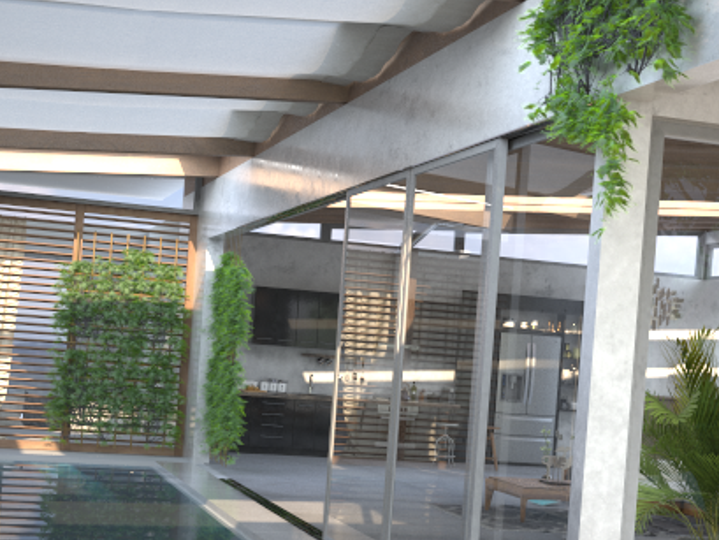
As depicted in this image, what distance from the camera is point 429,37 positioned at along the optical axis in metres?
10.3

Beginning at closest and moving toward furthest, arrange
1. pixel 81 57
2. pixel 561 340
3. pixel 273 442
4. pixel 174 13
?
pixel 561 340 → pixel 174 13 → pixel 81 57 → pixel 273 442

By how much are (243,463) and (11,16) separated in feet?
33.1

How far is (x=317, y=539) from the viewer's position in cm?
1221

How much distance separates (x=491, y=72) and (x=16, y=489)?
319 inches

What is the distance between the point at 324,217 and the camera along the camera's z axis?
70.8 feet

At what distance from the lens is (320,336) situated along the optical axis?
22.0 metres

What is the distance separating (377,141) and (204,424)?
7895 mm

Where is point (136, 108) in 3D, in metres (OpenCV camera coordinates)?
(-2.02, -1.47, 14.81)

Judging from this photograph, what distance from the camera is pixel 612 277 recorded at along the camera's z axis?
712cm

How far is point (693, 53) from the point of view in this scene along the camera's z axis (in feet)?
20.8

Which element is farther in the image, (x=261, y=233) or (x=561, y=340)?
(x=261, y=233)

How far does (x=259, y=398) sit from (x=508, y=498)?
43.9 feet

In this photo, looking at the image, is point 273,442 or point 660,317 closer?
point 660,317

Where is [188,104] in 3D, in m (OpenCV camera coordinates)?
(-1.41, -1.37, 13.51)

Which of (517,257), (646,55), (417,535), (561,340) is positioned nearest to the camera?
(646,55)

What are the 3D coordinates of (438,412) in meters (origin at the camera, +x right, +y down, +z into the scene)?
(0.48, 0.86, 9.41)

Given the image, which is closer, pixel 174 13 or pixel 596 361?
pixel 596 361

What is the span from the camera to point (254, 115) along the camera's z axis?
15.1m

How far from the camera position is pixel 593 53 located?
709 centimetres

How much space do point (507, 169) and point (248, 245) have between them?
533 inches

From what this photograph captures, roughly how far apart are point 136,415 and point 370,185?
9147 millimetres

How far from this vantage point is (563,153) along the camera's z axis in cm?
797
